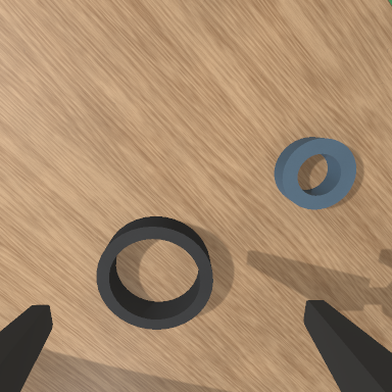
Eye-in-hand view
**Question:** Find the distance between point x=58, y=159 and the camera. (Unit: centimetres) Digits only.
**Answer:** 21.2

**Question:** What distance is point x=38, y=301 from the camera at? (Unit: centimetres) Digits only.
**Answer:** 24.6

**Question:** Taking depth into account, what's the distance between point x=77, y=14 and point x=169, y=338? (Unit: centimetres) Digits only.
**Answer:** 29.0

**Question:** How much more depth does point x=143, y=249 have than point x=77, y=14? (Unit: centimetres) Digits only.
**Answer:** 5.1

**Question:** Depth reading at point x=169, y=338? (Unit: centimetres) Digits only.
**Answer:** 26.4

